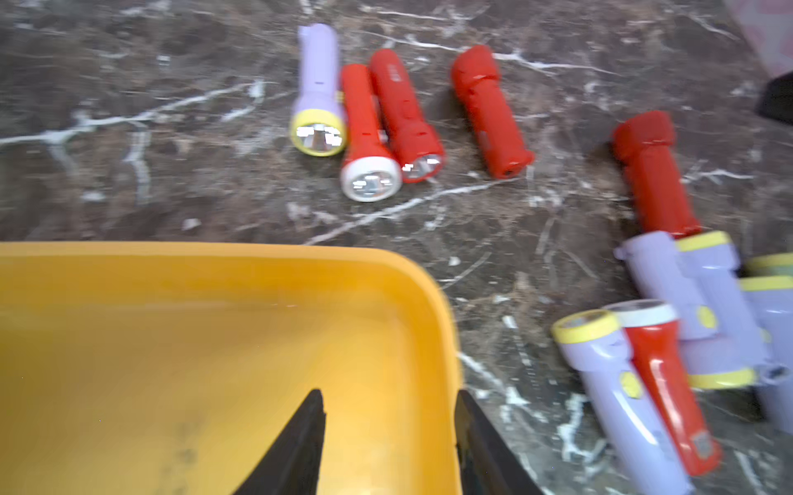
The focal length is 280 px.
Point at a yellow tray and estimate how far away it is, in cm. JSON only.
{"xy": [169, 347], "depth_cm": 20.0}
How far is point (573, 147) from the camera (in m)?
0.310
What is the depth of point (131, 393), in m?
0.190
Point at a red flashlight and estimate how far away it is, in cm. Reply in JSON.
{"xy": [416, 147], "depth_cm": 23.3}
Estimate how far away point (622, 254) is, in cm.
26.9
